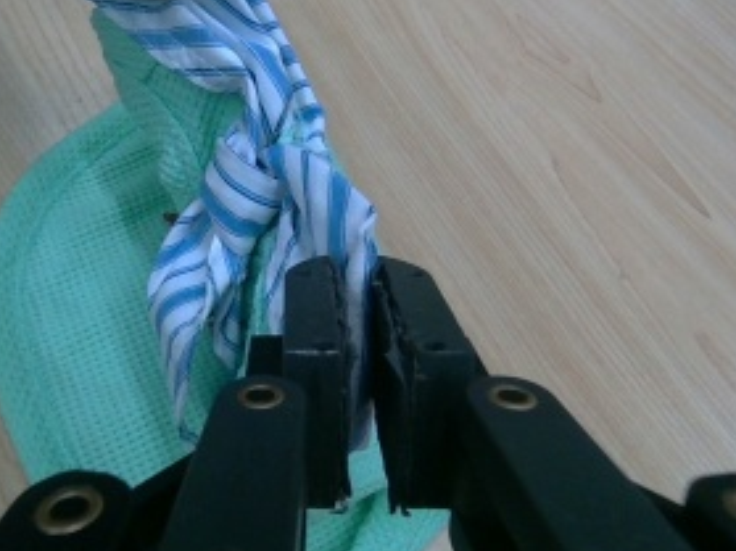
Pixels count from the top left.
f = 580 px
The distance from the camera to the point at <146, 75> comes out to 122 mm.
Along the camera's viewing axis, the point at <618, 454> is 204 mm out.
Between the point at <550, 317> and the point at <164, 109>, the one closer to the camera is the point at <164, 109>.
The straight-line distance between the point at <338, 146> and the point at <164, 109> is 108 mm.
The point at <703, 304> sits 245 mm from the camera.
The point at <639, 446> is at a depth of 207 mm.
